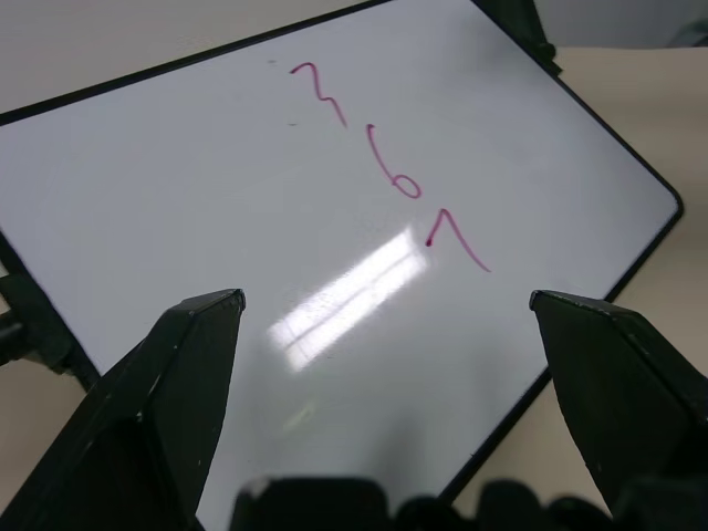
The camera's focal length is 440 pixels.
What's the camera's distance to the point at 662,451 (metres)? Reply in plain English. The z-distance from the camera to the point at 662,451 is 0.063 metres.
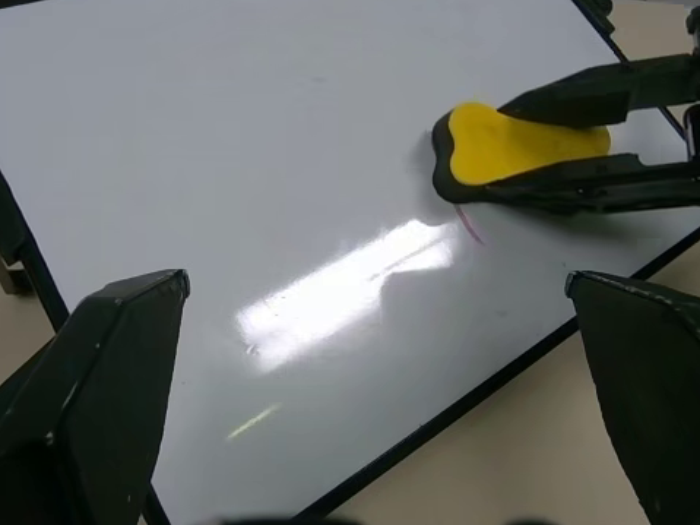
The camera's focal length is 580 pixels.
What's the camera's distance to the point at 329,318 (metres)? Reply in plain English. The z-distance from the camera to the point at 329,318 is 0.191 metres.
